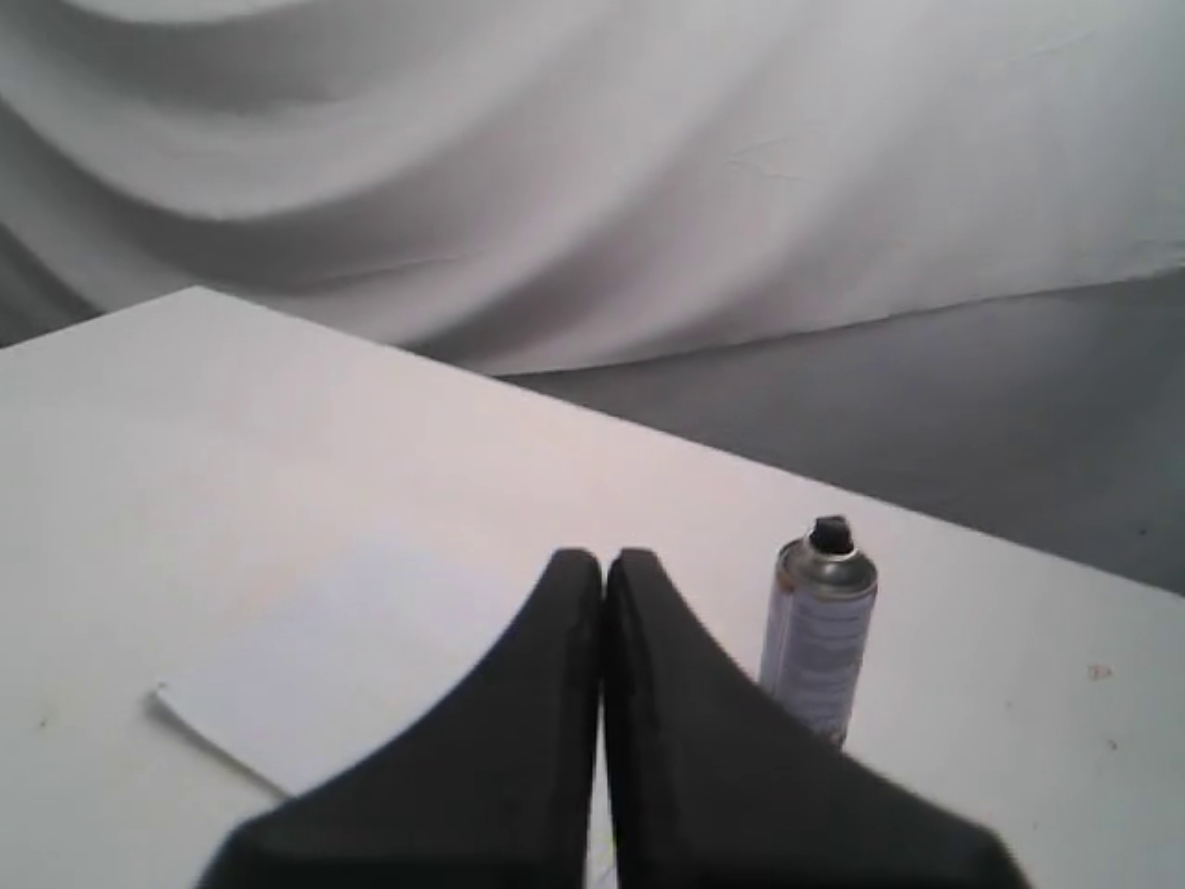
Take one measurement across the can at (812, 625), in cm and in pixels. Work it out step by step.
Physical size: about 5.6 cm
Edge pixels: (769, 616), (865, 636)
Apparent size = sqrt((865 - 769)^2 + (636 - 616)^2) = 98 px
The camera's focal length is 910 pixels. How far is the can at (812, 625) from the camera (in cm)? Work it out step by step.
Depth = focal length * physical size / apparent size = 910 * 5.6 / 98 = 52.0 cm
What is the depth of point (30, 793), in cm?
53.9
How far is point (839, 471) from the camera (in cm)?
117.3
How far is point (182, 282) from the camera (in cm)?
161.6
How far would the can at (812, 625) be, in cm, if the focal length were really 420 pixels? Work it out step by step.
Depth = focal length * physical size / apparent size = 420 * 5.6 / 98 = 24.0 cm
